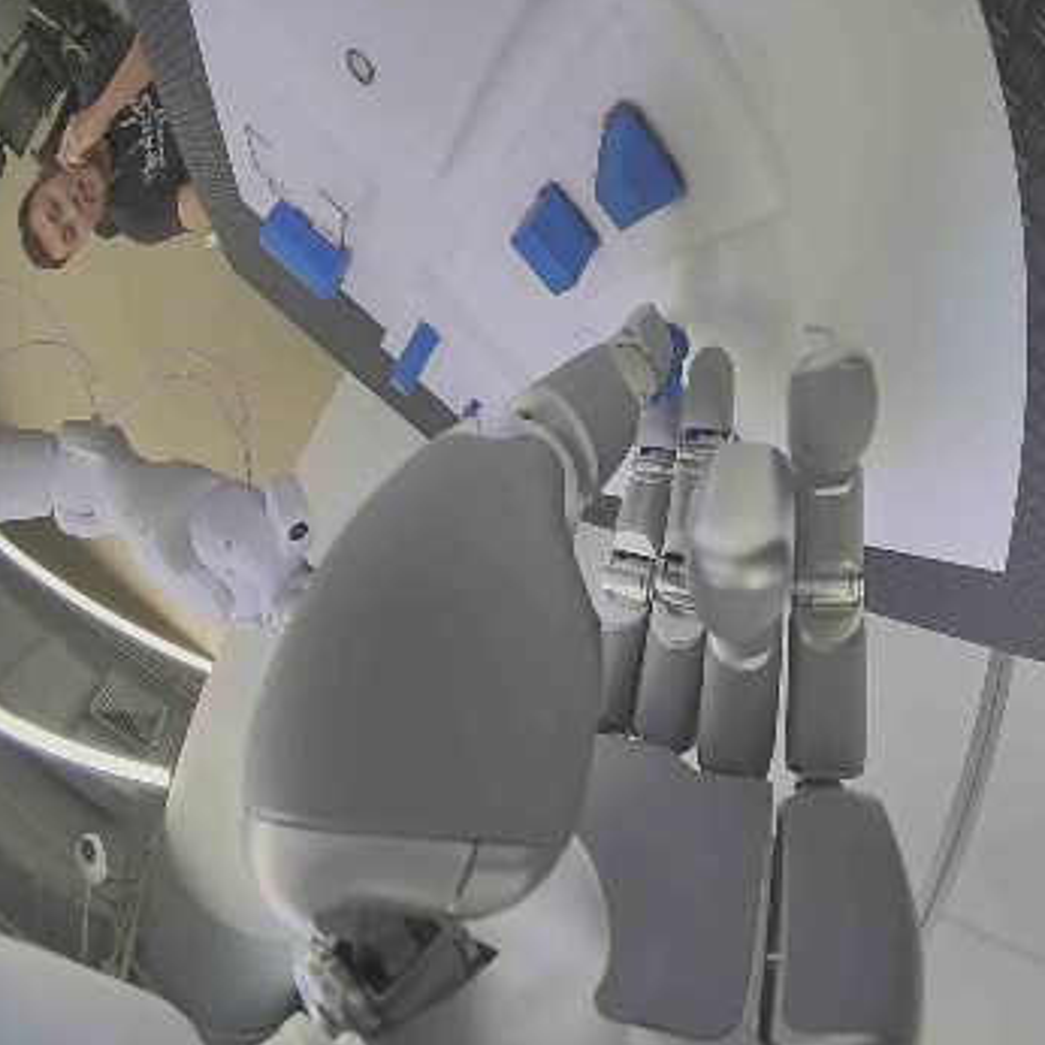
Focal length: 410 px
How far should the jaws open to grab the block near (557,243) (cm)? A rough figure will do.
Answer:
2cm
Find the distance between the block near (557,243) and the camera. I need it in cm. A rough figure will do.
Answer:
11cm
